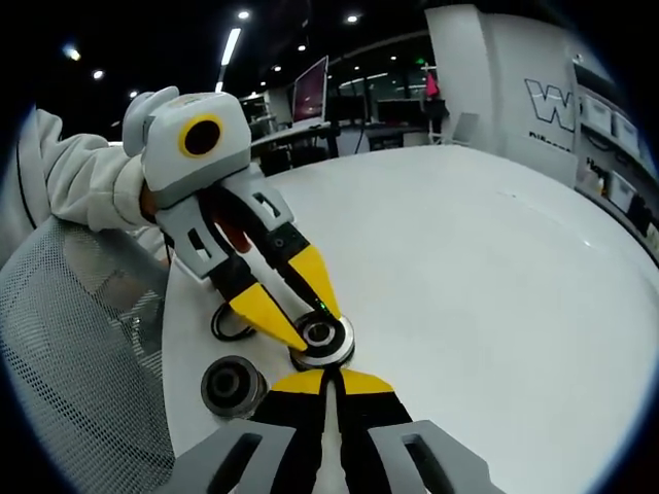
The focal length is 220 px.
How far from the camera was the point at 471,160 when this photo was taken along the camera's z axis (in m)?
0.566

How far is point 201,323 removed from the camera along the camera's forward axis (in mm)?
164

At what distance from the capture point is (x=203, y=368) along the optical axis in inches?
5.02

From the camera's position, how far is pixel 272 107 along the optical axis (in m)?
3.405

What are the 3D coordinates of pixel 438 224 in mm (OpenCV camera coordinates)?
(132, -45, 248)

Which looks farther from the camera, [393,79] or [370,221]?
[393,79]

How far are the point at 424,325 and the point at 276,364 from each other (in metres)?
0.107

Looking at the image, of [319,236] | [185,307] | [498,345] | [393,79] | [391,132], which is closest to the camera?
[498,345]

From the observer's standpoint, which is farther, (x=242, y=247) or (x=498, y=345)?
(x=242, y=247)

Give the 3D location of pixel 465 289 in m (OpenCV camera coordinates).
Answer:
(0.115, 0.025, 0.161)

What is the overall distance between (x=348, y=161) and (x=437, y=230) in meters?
0.420

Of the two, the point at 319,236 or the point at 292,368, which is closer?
the point at 292,368

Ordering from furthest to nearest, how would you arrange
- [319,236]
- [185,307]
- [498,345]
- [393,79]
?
[393,79] > [319,236] > [185,307] > [498,345]

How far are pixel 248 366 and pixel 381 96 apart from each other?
3983mm

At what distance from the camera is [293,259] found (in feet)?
0.431

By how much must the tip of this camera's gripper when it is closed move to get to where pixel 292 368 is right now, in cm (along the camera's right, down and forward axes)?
(-3.0, 0.9, 0.2)

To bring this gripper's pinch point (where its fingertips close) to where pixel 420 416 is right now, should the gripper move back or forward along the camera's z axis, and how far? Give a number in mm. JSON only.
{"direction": "back", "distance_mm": 33}

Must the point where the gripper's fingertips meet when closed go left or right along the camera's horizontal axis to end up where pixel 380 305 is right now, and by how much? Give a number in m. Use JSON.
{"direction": "right", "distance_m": 0.033}

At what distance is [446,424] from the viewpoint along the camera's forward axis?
84mm

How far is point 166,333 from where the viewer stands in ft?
0.505

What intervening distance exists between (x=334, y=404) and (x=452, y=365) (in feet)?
0.256

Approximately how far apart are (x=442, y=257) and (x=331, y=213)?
163mm

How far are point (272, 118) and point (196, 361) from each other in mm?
4137

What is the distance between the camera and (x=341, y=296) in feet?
0.574

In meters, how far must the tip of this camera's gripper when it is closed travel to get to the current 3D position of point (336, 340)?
0.015

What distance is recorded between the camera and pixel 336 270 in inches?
7.94

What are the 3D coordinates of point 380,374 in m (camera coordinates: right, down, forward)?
(0.030, 0.070, 0.119)
